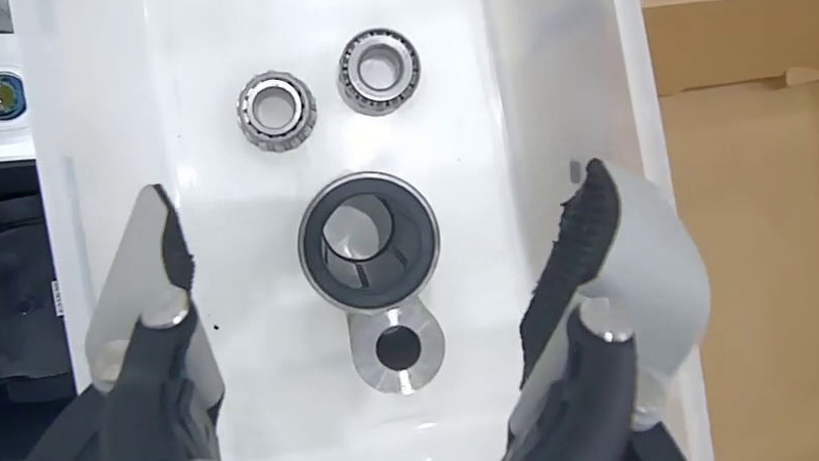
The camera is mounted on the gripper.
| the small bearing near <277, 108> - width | 0.037 m. |
